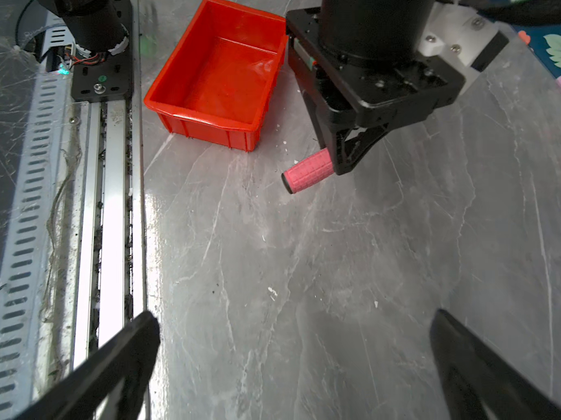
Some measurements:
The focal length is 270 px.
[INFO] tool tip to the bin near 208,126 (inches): 10.7
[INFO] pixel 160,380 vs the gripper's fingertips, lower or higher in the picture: lower
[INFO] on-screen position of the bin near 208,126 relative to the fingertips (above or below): above
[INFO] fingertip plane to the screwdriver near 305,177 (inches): 5.0
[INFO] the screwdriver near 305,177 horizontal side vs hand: right
